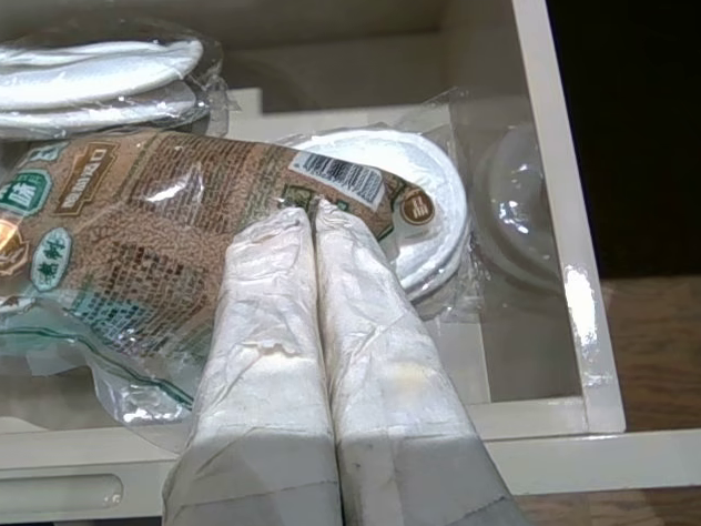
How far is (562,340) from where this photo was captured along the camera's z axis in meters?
0.322

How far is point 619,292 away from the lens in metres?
0.908

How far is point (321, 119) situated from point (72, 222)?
0.654 feet

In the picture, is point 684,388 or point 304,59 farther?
point 684,388

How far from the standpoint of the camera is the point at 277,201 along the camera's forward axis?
360 millimetres

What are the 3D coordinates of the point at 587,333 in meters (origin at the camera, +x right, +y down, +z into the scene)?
(0.096, 0.030, 0.311)

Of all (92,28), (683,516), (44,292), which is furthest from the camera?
(683,516)

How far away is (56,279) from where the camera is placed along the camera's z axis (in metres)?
0.351

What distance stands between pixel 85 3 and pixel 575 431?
0.361 m

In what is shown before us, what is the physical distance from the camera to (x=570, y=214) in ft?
1.051

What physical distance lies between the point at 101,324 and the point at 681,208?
80.1 centimetres

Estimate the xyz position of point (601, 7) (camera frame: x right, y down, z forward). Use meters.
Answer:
(0.330, -0.342, 1.016)

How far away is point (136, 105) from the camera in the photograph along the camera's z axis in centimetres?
40.0

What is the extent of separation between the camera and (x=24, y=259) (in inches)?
13.79

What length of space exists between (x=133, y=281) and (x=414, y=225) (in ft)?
0.513

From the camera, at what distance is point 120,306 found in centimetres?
35.0

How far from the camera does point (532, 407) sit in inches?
11.88

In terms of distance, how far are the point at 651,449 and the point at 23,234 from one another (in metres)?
0.304

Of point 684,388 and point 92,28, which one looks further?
point 684,388

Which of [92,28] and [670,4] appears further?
[670,4]

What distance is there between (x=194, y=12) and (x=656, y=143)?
0.699 meters

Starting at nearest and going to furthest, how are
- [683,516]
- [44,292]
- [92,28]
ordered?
[44,292] → [92,28] → [683,516]

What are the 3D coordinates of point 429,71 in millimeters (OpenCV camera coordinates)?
(51, -130, 503)
